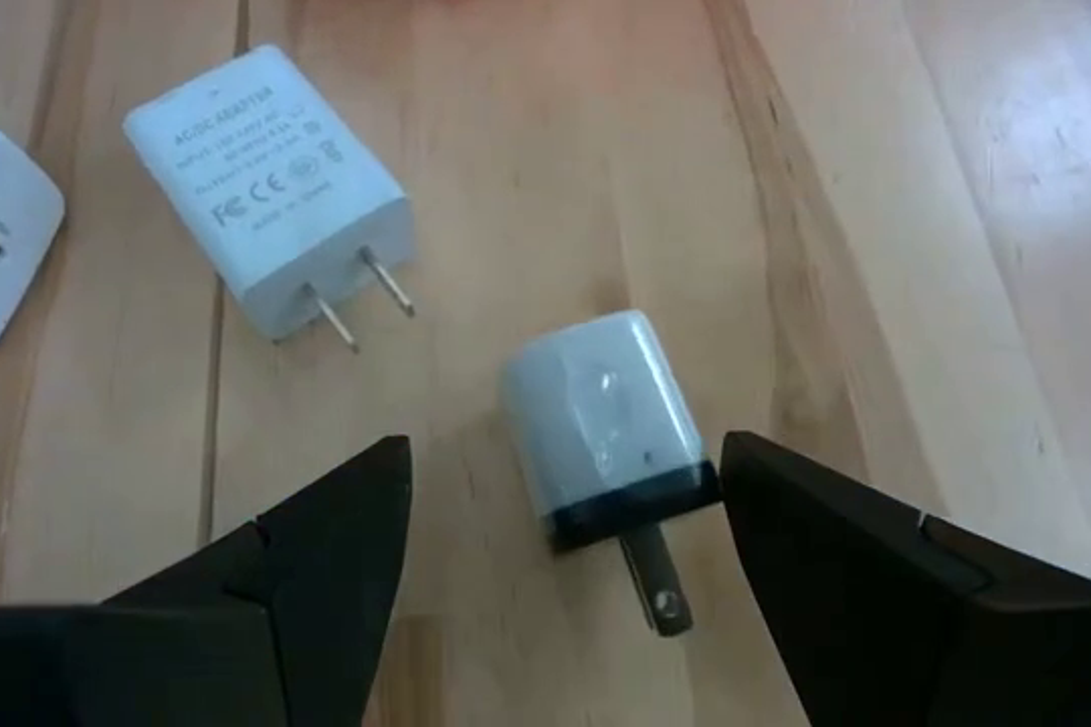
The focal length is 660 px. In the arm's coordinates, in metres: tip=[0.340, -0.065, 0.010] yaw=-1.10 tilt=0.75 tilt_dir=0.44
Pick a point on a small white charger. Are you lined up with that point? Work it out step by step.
Small white charger: pixel (599, 429)
Where the gripper would land if lowered straight down: (587, 474)
Offset right in the image ≈ 0.001 m
Offset up in the image ≈ 0.007 m
Image right, in the arm's axes = (cos(yaw), sin(yaw)) = (cos(-1.10), sin(-1.10)) = (0.454, -0.891)
Image up, in the arm's axes = (-sin(yaw), cos(yaw)) = (0.891, 0.454)
Move = offset right × image right + offset up × image up = 0.001 × (0.454, -0.891) + 0.007 × (0.891, 0.454) = (0.007, 0.002) m
Goal = tip + move = (0.340, -0.065) + (0.007, 0.002) = (0.347, -0.063) m
Distance to move = √(0.007² + 0.002²) = 0.007 m
Lined up (within 0.02 m)? 0.007 < 0.02, so yes
